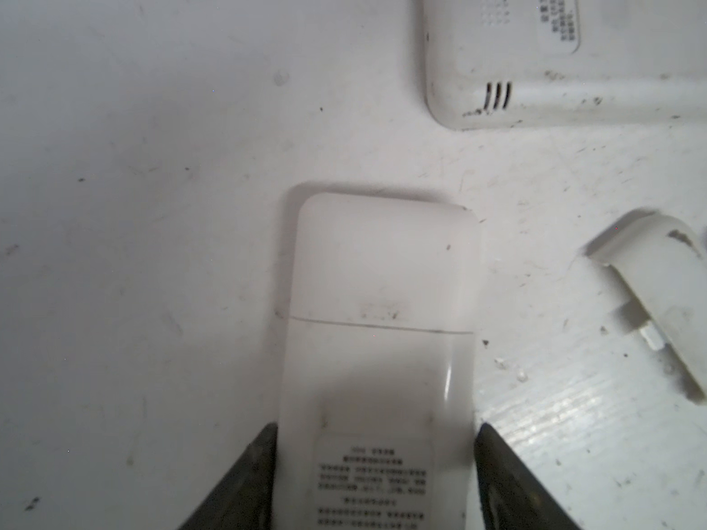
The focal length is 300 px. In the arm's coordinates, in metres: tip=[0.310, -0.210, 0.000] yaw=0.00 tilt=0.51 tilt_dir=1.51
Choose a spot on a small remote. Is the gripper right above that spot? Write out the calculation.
Small remote: pixel (381, 281)
Spot straight below the gripper: (374, 439)
Gap right in the picture ≈ 0.001 m
Gap up in the picture ≈ 0.046 m
Picture right, in the arm's axes = (cos(yaw), sin(yaw)) = (cos(0.00), sin(0.00)) = (1.000, 0.000)
Picture up, in the arm's axes = (-sin(yaw), cos(yaw)) = (0.000, 1.000)
Move = gap right · picture right + gap up · picture up = 0.001 · (1.000, 0.000) + 0.046 · (0.000, 1.000) = (0.001, 0.046) m
Goal = tip + move = (0.310, -0.210) + (0.001, 0.046) = (0.311, -0.164) m
Distance to move = √(0.001² + 0.046²) = 0.046 m
Lined up (within 0.02 m)? 0.046 ≥ 0.02, so no
